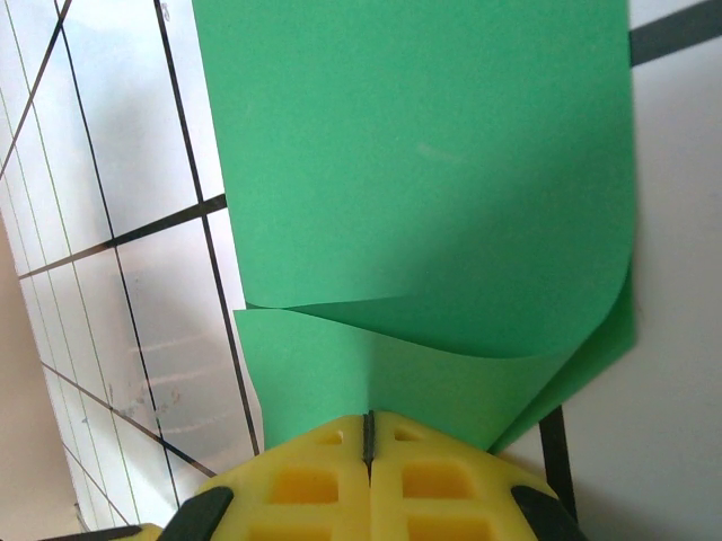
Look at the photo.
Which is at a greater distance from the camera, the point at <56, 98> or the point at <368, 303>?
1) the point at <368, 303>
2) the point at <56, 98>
2
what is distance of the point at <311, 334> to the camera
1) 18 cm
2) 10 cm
2
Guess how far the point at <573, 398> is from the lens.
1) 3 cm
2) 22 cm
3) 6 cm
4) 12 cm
3
